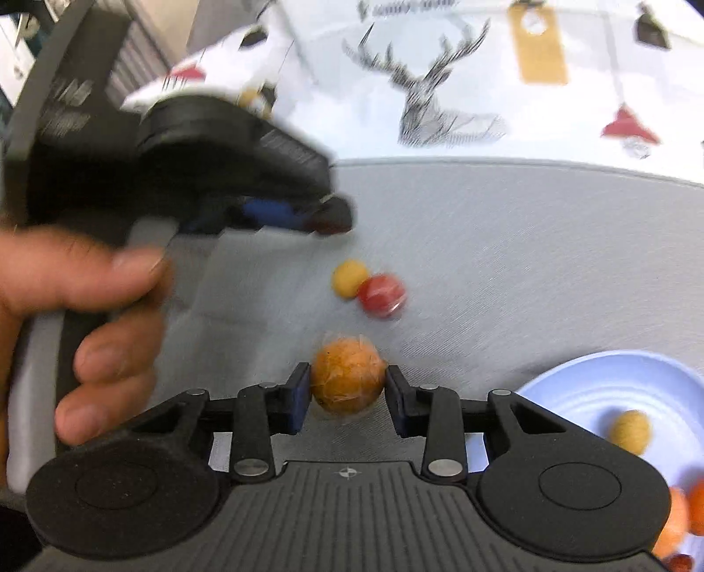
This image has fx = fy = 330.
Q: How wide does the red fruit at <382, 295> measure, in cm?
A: Around 3.0 cm across.
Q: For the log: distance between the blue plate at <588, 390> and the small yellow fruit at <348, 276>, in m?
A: It comes to 0.172 m.
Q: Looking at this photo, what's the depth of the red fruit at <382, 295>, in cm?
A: Depth: 20.9 cm.
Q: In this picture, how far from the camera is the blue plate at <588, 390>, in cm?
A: That's 13.9 cm.
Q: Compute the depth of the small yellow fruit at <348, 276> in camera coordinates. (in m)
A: That's 0.231 m.
